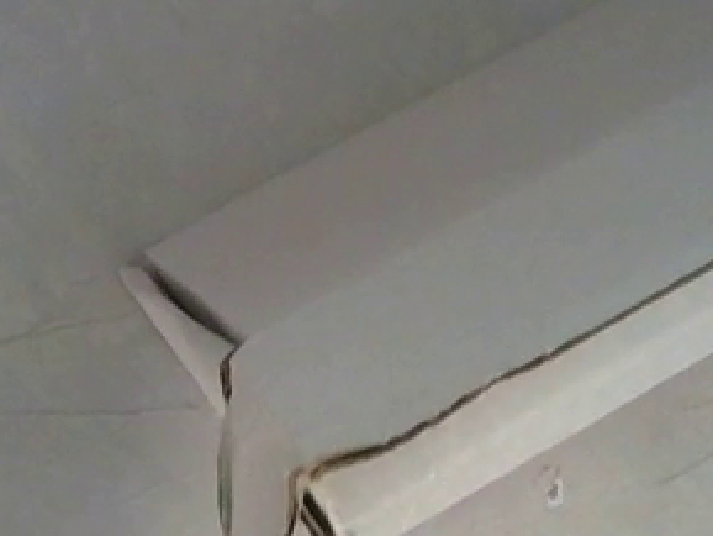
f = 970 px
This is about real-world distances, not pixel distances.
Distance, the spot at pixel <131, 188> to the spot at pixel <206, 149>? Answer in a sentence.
The distance from the spot at pixel <131, 188> to the spot at pixel <206, 149> is 2.0 cm.
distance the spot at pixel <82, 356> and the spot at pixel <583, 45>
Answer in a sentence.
Taking depth into account, the spot at pixel <82, 356> and the spot at pixel <583, 45> are 14.0 cm apart.
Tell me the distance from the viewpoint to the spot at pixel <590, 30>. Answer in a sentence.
From where the picture was taken, the spot at pixel <590, 30> is about 24.9 cm away.
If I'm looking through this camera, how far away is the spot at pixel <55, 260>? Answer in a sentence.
Along the camera's viewing axis, the spot at pixel <55, 260> is 22.6 cm out.
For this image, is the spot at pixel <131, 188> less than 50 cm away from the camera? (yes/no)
yes
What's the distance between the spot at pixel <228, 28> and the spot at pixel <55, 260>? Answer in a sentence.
Going straight from the spot at pixel <228, 28> to the spot at pixel <55, 260> covers 6.9 cm.
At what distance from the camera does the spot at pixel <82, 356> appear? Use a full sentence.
The distance between the camera and the spot at pixel <82, 356> comes out to 23.0 cm.
